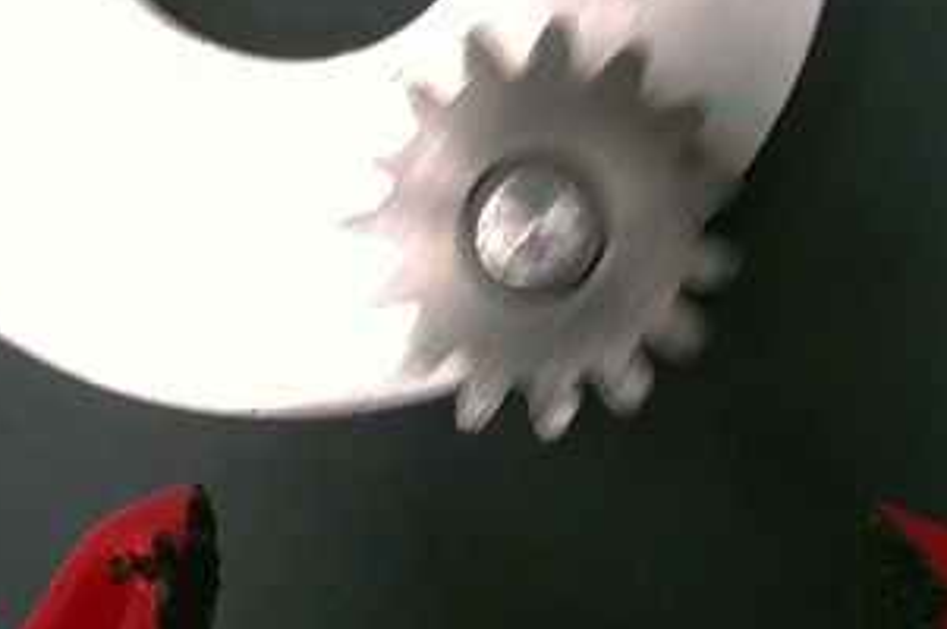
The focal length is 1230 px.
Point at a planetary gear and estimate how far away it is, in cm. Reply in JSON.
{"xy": [552, 199], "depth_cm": 12.5}
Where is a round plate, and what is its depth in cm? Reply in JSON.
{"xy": [133, 193], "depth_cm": 15.0}
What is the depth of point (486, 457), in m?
0.16
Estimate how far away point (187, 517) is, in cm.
9.2
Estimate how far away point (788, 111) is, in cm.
15.4
